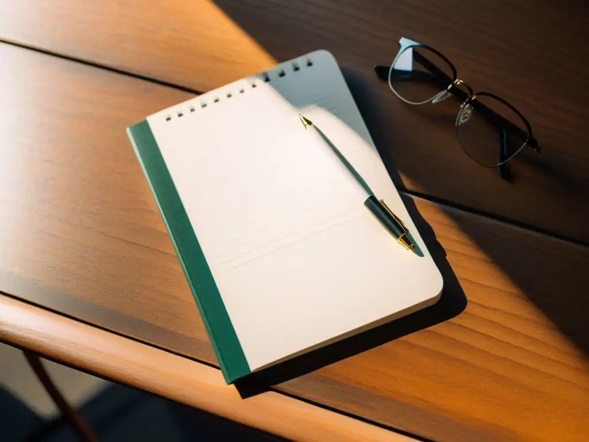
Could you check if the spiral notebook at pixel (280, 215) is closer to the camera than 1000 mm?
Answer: yes
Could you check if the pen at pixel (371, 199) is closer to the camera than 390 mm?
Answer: no
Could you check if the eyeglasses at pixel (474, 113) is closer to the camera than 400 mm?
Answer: no
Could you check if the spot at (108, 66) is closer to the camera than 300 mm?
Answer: no
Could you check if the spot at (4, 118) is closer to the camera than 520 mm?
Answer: no
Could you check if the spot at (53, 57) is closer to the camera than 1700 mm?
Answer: yes
